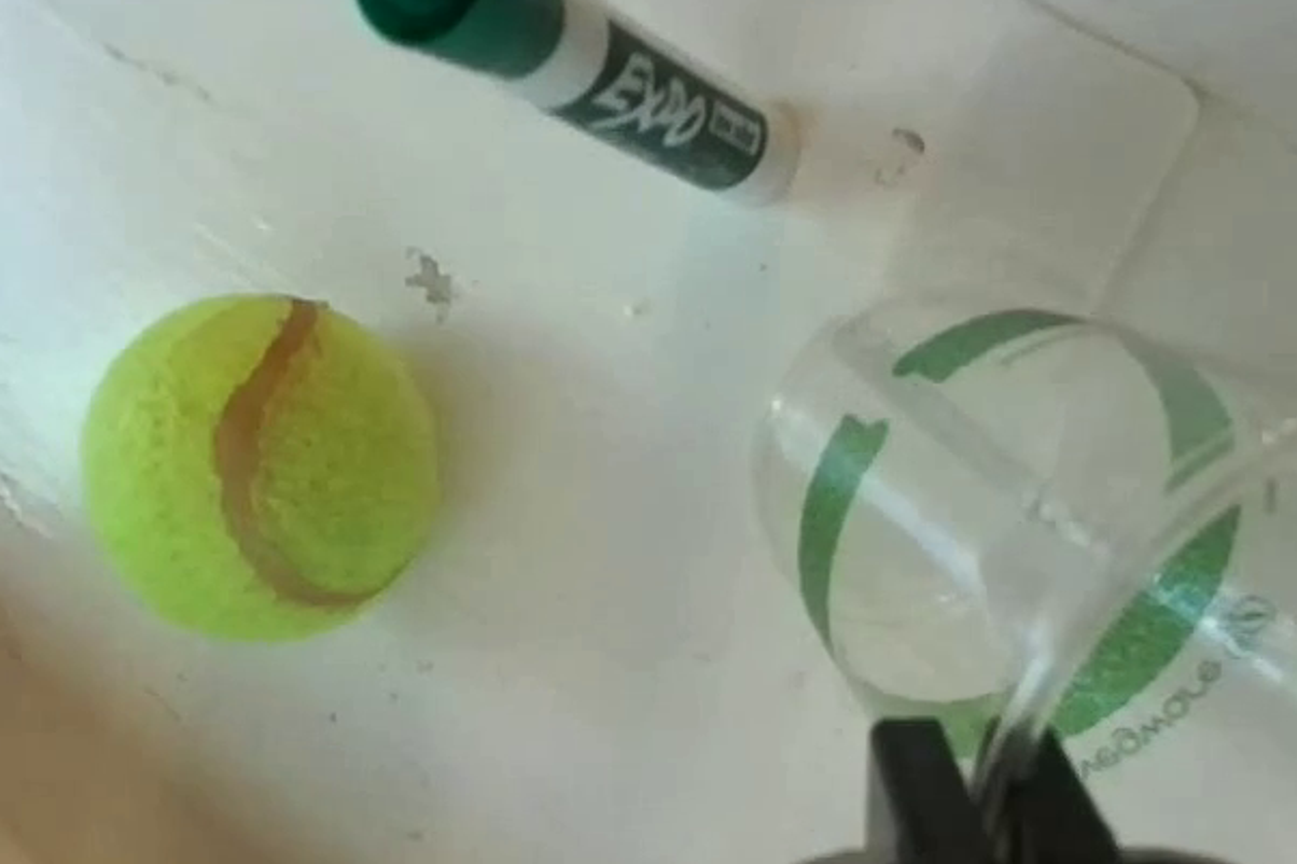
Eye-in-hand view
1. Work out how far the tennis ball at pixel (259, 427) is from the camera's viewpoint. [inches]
10.3
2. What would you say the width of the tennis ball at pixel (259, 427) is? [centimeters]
6.0
